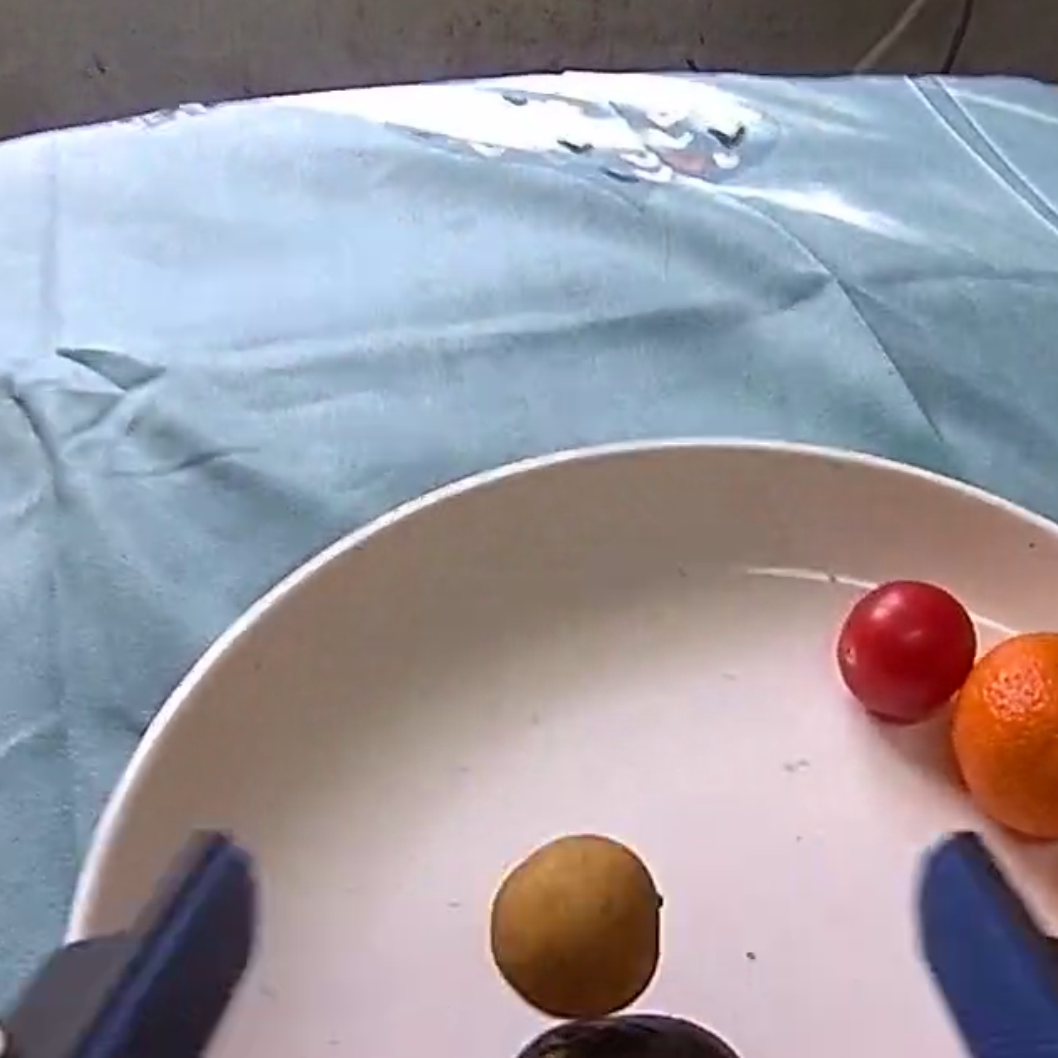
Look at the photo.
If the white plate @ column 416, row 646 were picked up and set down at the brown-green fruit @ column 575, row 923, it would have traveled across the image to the right.
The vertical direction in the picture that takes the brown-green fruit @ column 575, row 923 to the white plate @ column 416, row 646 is up.
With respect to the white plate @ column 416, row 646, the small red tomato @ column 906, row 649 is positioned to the right in the frame.
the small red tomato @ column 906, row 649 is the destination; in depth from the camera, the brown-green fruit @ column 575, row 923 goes farther
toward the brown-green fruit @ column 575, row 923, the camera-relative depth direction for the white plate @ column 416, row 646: closer
